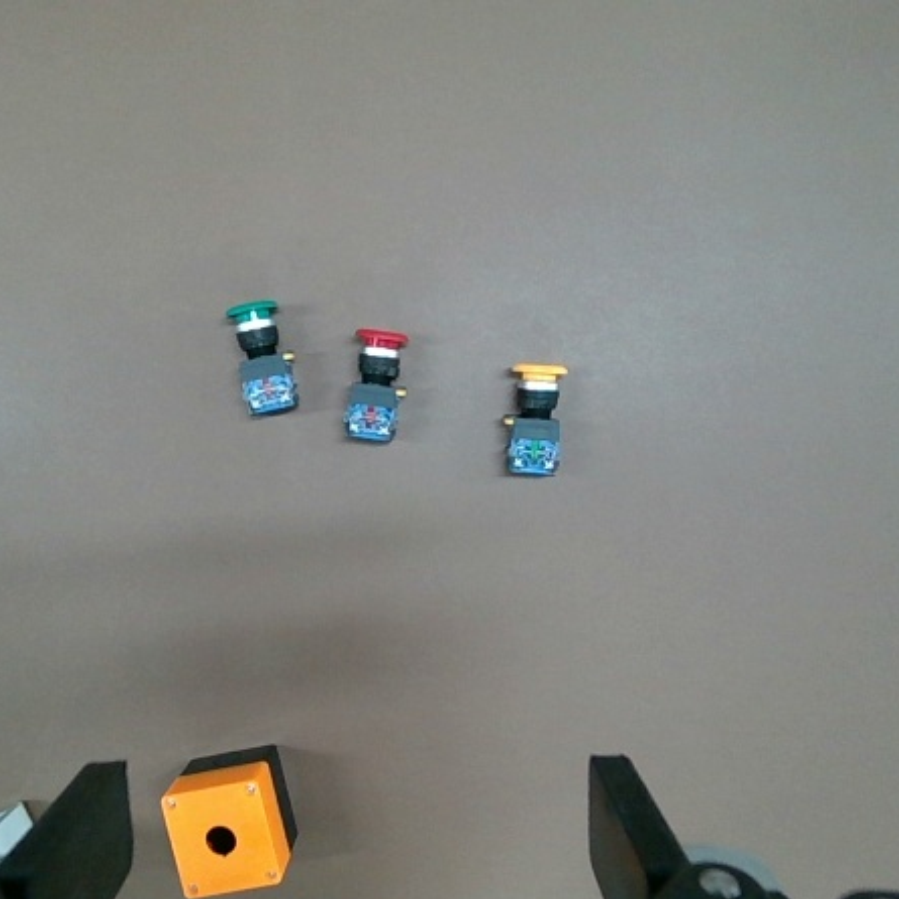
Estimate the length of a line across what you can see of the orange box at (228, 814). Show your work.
Real size ≈ 9.6 cm
Endpoints: (214, 756), (246, 888)
Apparent size = sqrt((246 - 214)^2 + (888 - 756)^2) = 136 px
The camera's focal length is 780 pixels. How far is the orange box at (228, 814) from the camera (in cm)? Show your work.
Depth = focal length * real size / apparent size = 780 * 9.6 / 136 = 55.1 cm
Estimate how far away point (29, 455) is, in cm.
59.5
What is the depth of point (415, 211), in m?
0.562
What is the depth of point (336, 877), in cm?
61.6
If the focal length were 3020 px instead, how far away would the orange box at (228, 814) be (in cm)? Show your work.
Depth = focal length * real size / apparent size = 3020 * 9.6 / 136 = 213.2 cm
